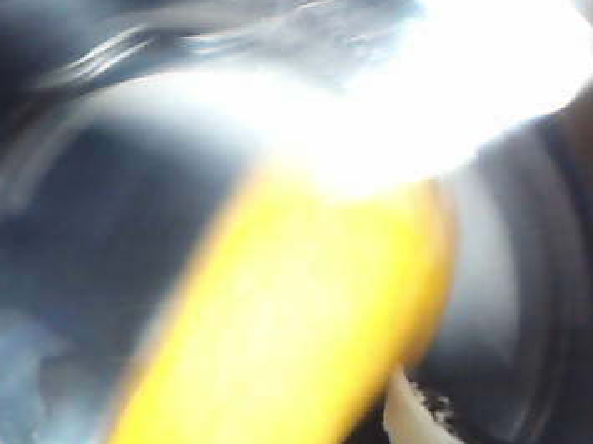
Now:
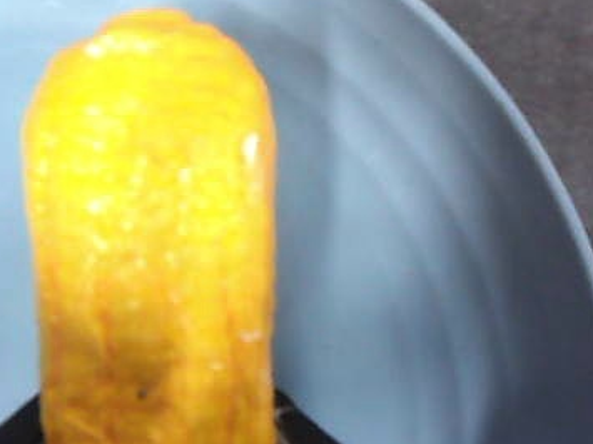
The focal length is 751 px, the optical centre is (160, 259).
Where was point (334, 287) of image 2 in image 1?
out of view
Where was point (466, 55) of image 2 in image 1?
out of view
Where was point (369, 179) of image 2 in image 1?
out of view
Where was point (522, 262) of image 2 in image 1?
out of view
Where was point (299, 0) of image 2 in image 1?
out of view
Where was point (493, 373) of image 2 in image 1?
out of view
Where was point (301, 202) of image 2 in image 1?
out of view
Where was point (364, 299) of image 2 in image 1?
out of view
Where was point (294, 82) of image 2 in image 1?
out of view
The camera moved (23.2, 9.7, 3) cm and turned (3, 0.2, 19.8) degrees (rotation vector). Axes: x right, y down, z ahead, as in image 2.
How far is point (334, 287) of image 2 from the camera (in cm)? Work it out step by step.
Match in image 1: out of view, so can't triangulate
Estimated depth: about 13.7 cm
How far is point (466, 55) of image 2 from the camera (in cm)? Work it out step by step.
Match in image 1: out of view, so can't triangulate
Estimated depth: about 12.1 cm
